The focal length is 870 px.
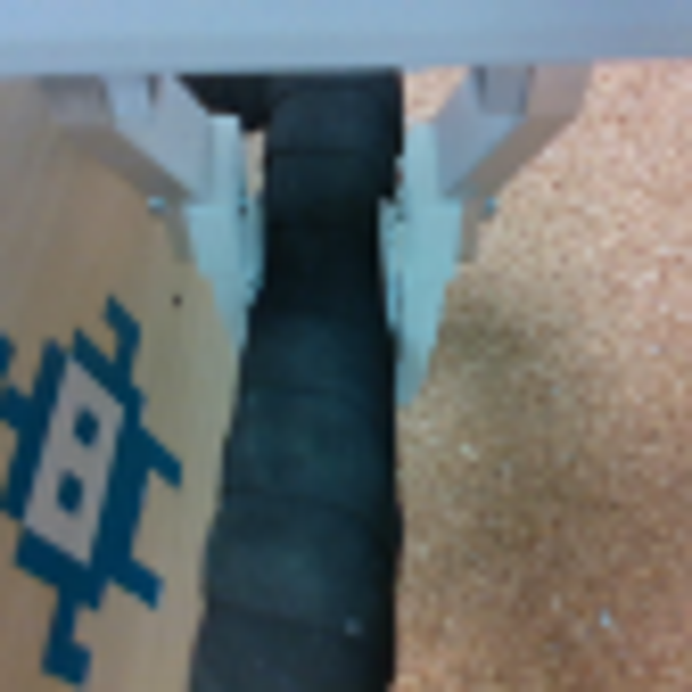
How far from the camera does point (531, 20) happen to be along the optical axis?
0.280 feet

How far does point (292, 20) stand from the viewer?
84mm

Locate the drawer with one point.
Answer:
(86,416)

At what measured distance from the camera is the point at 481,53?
8.7 centimetres

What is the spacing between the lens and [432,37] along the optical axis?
85 mm

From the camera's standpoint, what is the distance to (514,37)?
0.086m

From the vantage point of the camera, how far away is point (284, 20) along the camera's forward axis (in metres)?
0.084
